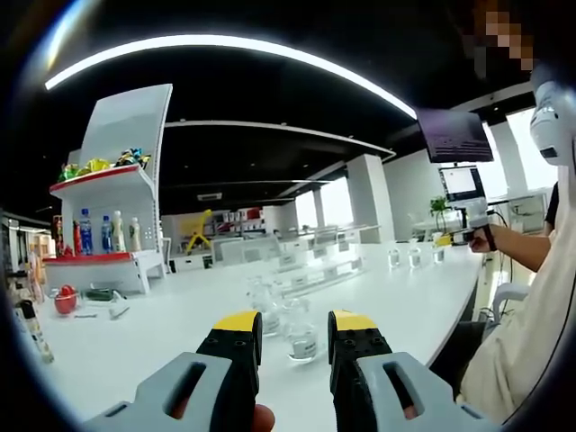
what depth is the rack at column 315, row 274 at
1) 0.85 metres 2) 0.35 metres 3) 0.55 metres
3)
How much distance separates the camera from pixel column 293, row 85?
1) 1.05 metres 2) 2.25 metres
2)
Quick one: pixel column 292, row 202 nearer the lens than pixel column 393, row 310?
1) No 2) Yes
1)
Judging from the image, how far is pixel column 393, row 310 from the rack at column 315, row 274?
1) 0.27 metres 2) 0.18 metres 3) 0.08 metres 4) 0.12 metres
1)
